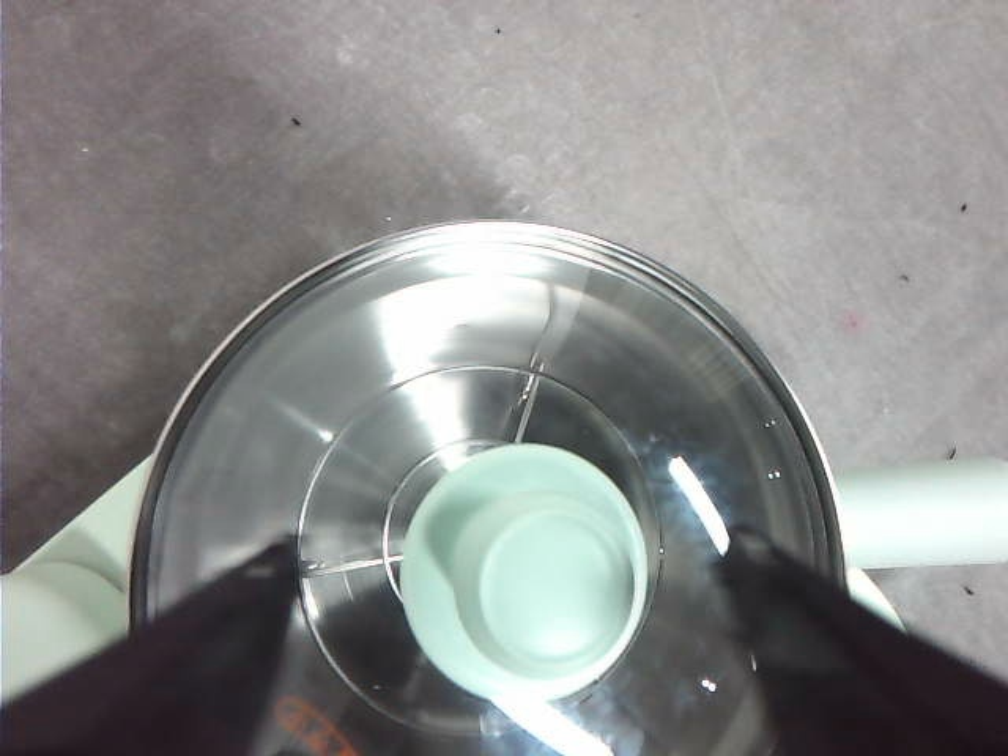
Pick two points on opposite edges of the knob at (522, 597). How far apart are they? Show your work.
Real size ≈ 4.7 cm
Endpoints: (522, 444), (522, 698)
Apparent size = 698 − 444 = 254 px
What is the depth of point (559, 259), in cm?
16.9
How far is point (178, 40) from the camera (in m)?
0.311
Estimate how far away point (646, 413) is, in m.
0.178
